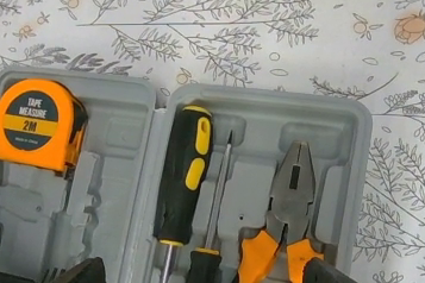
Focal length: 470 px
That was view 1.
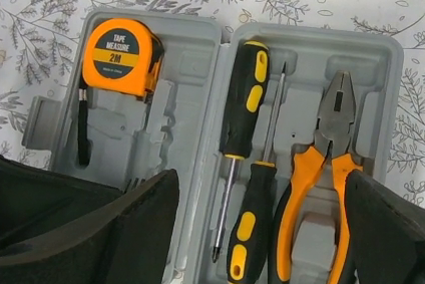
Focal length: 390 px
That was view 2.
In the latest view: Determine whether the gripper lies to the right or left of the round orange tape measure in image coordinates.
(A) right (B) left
(A) right
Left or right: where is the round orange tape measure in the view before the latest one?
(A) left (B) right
(A) left
